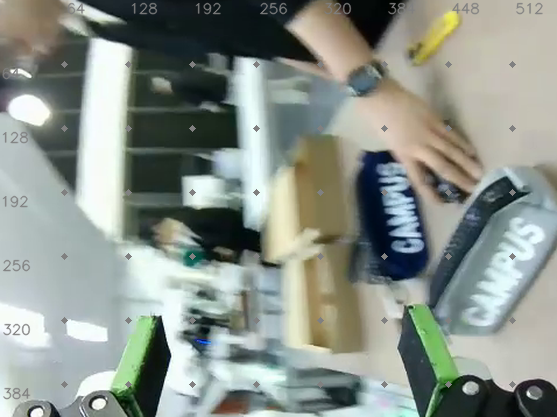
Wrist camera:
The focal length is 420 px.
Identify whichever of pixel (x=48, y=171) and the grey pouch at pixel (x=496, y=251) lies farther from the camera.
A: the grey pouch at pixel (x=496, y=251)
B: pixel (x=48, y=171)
B
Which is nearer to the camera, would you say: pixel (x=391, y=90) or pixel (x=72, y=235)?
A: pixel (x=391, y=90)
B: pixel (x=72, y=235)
A
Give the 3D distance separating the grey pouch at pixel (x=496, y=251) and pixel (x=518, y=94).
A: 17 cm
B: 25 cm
A
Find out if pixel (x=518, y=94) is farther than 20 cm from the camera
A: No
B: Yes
B
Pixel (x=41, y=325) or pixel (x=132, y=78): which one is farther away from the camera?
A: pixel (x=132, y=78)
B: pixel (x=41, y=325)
A
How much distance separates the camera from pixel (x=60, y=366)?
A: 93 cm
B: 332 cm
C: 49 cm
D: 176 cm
B
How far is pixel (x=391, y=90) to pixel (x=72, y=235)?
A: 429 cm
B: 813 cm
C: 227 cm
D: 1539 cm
A
